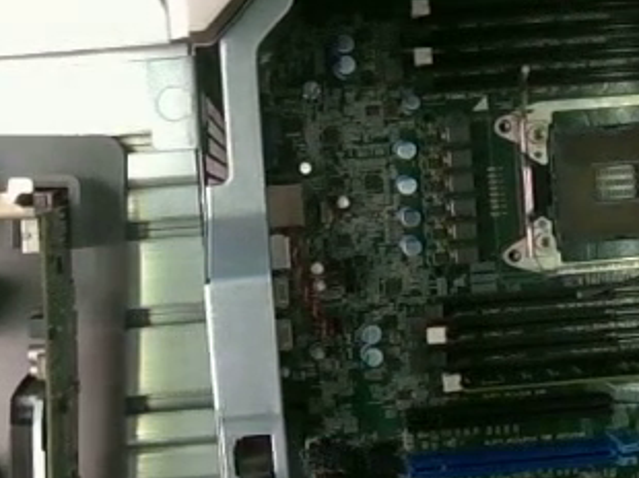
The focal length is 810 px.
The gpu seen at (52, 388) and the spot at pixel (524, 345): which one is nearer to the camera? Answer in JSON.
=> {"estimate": "gpu seen at (52, 388)"}
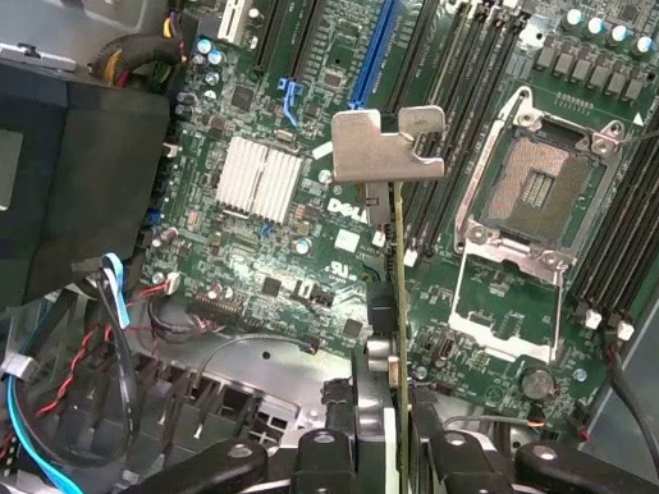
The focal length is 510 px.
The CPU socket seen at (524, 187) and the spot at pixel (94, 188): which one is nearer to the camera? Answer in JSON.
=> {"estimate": "spot at pixel (94, 188)"}
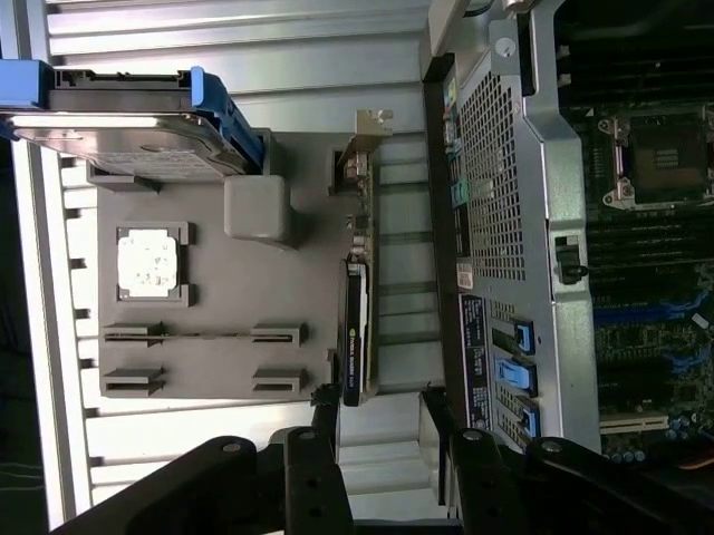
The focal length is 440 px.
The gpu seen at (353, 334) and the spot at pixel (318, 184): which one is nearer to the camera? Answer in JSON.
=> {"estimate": "gpu seen at (353, 334)"}
